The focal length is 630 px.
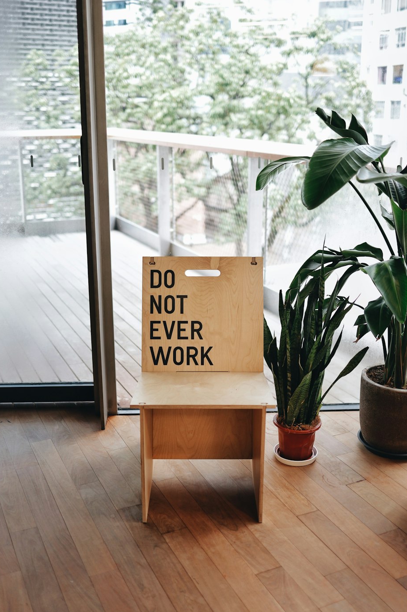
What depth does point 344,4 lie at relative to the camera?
12.0ft

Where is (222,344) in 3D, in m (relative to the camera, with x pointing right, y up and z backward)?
(0.07, -0.14, -2.22)

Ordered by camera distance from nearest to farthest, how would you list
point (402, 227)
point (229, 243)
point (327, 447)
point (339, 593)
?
point (339, 593) < point (402, 227) < point (327, 447) < point (229, 243)

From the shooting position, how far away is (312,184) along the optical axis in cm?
171

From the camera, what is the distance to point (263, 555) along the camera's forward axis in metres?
1.93

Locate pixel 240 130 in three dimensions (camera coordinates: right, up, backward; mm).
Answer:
(471, 2223, -8000)

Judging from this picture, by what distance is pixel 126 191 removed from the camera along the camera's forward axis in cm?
551

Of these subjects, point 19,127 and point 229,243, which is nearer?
point 19,127

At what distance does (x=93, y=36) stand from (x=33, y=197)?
2.39ft

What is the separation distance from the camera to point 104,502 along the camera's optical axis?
2.19 metres

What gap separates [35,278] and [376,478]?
1.69 meters

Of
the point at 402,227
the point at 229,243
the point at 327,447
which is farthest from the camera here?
the point at 229,243

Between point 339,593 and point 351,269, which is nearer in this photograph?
point 339,593

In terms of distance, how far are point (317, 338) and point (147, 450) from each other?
0.71m

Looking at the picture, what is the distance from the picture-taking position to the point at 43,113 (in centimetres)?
264

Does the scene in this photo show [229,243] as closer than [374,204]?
No

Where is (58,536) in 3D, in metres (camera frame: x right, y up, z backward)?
(-0.46, -0.74, -2.02)

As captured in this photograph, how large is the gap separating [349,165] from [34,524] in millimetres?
1504

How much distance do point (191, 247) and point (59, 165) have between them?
7.95 ft

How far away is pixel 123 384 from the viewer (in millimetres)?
3102

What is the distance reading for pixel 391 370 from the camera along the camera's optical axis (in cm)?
246

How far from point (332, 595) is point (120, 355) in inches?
76.4

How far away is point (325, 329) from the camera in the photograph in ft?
7.49
